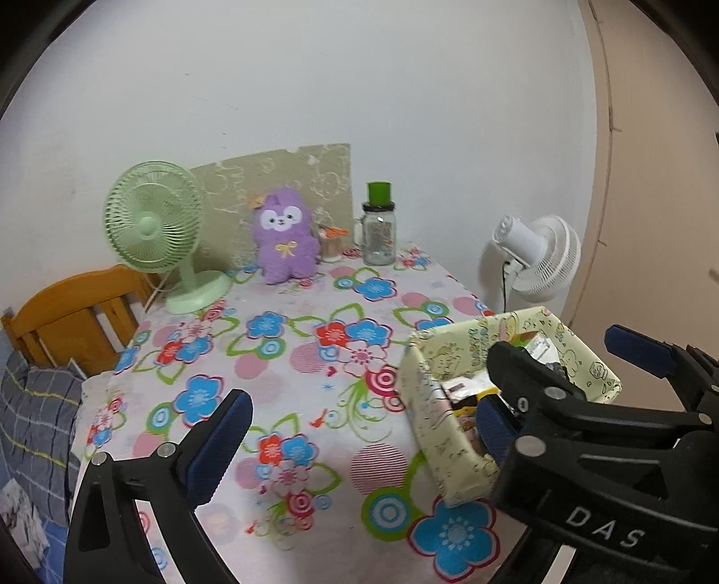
Give the depth of the point at (x=355, y=380) relative to the camera.
A: 21.2 cm
B: 35.3 cm
C: 98.1 cm
D: 58.8 cm
-> B
What's the camera's distance to the point at (x=300, y=314)?
A: 100.3 cm
B: 48.4 cm
-> B
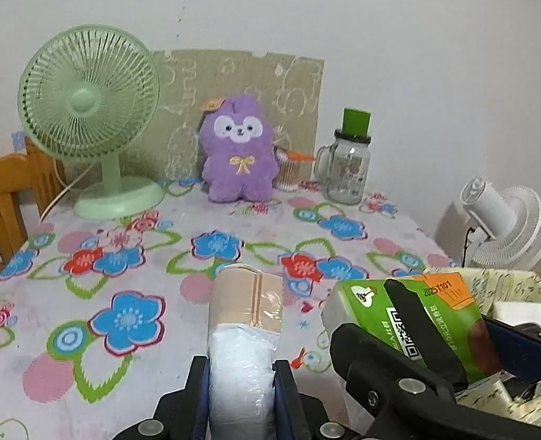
Give the depth of the point at (x=92, y=204) relative to the camera.
A: 23.5 cm
B: 51.5 cm
-> B
What's the camera's distance to the point at (x=363, y=400)?
A: 8.1 cm
B: 4.2 cm
-> A
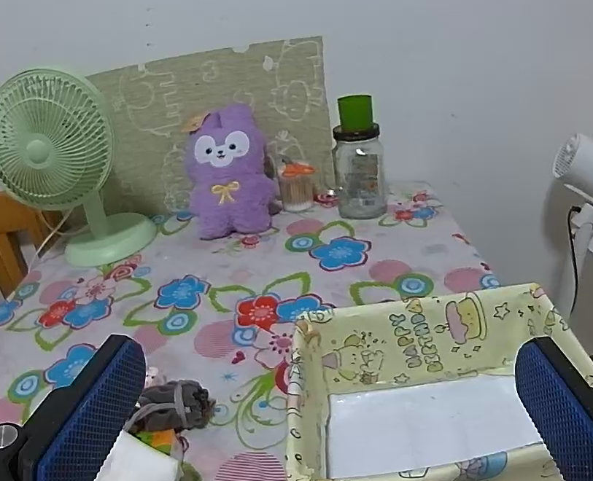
Give the depth of the point at (x=179, y=182) relative to the camera.
A: 162.9 cm
B: 42.3 cm
C: 319.8 cm
D: 83.0 cm
-> D
What's the camera's distance to the point at (x=139, y=195)?
A: 83.9 cm
B: 39.2 cm
-> A
